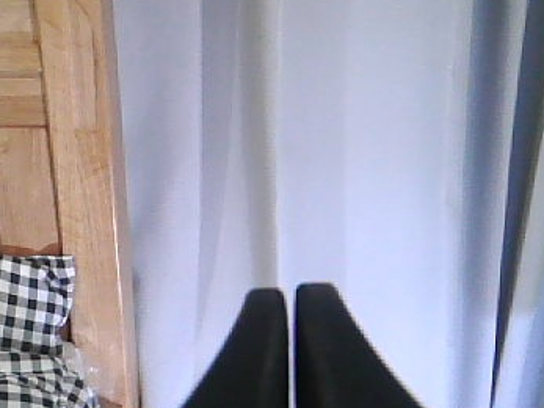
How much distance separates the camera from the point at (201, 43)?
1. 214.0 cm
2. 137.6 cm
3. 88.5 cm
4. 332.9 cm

3.

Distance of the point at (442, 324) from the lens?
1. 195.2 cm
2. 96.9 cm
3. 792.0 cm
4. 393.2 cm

2.

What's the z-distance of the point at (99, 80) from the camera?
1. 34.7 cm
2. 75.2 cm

2.

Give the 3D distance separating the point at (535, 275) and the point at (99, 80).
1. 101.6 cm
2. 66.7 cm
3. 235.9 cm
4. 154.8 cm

2.

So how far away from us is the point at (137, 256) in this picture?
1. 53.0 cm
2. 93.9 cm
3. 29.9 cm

2.

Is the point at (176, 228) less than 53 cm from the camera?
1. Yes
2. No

2.

